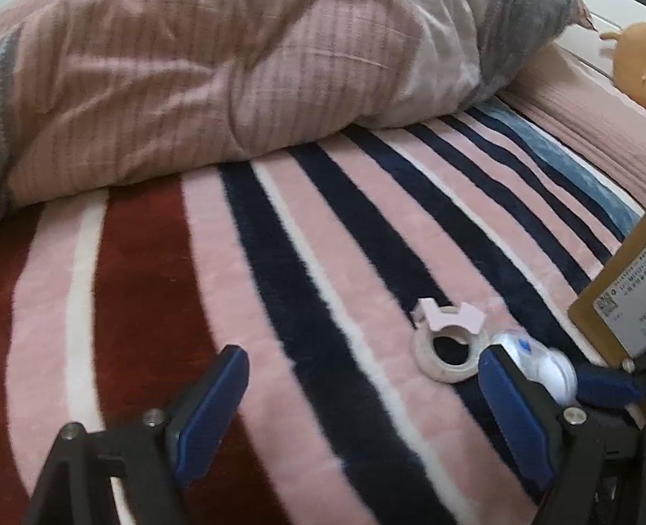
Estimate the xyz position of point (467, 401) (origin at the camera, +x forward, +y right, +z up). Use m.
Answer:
(0.152, 0.075, -0.075)

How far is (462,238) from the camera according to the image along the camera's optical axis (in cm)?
23.0

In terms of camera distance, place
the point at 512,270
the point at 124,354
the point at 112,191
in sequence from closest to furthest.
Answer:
the point at 124,354, the point at 512,270, the point at 112,191

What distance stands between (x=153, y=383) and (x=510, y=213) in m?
0.29

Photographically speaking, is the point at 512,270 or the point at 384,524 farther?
the point at 512,270

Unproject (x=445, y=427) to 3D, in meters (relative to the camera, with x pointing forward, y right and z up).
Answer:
(0.144, 0.059, -0.084)

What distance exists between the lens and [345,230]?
0.23 meters

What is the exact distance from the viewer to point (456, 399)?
15.4cm

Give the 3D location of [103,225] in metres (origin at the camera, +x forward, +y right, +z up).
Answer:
(0.219, -0.175, 0.028)

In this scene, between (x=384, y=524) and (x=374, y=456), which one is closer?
(x=384, y=524)

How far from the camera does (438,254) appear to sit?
218 mm

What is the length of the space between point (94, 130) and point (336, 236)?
21.0 centimetres

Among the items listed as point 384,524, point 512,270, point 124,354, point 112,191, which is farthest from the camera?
point 112,191

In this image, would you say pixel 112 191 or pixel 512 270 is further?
pixel 112 191

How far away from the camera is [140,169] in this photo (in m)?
0.24

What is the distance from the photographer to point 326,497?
0.12 metres

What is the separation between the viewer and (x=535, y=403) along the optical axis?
71mm

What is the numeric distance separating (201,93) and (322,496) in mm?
278

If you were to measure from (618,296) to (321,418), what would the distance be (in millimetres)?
190

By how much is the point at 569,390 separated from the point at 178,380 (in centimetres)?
19.0

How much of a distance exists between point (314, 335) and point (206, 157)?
0.599 feet

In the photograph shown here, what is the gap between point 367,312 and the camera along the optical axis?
0.18 meters

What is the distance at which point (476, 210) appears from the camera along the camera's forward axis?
0.25 m
